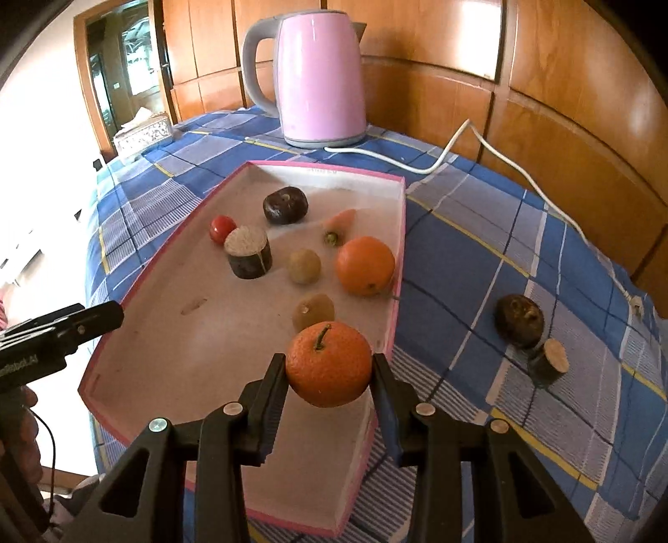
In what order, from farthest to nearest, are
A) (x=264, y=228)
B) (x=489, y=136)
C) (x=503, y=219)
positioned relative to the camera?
(x=489, y=136)
(x=503, y=219)
(x=264, y=228)

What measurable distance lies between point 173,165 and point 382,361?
0.516 m

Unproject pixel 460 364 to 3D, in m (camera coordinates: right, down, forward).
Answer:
(0.090, 0.050, 0.155)

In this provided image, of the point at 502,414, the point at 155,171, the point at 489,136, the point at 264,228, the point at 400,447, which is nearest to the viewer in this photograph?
the point at 400,447

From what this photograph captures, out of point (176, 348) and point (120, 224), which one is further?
point (120, 224)

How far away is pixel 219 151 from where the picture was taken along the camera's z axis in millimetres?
394

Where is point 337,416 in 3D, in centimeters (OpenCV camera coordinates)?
(0.5, 7.0, 13.2)

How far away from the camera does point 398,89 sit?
1.180 feet

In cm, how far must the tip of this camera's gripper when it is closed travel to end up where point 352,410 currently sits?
3.4

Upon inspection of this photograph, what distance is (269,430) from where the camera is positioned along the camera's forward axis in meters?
0.072

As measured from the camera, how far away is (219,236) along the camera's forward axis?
20.4cm

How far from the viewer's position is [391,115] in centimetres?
40.9

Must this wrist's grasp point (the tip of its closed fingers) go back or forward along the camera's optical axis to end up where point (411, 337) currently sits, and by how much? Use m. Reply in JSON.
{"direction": "forward", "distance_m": 0.037}

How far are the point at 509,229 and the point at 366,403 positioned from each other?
0.855 feet

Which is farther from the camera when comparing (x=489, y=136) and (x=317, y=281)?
(x=489, y=136)

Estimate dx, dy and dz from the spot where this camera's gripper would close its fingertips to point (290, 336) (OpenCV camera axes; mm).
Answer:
(-26, -7, 34)

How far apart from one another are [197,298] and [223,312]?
0.029m

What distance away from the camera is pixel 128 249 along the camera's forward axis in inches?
8.95

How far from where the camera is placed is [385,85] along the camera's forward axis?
369mm

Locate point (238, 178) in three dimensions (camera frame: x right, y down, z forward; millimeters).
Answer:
(-103, -128, 258)

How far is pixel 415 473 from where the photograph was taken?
111mm

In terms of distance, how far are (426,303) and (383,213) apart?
104 millimetres

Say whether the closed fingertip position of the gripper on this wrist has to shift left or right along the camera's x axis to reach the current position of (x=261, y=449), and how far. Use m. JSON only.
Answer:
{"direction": "left", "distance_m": 0.021}

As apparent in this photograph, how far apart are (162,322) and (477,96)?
517 millimetres

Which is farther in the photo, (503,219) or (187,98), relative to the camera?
(187,98)

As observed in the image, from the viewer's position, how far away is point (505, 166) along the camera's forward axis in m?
0.317

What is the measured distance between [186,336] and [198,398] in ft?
0.156
